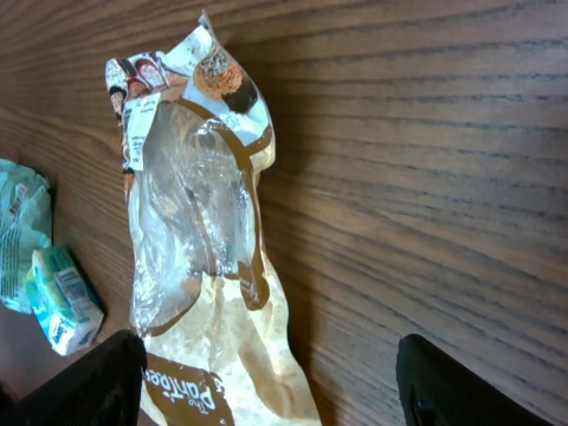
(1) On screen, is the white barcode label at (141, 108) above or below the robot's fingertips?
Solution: Above.
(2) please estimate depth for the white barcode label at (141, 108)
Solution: ~191 millimetres.
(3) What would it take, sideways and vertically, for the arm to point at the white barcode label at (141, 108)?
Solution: Left: 69 millimetres; up: 39 millimetres.
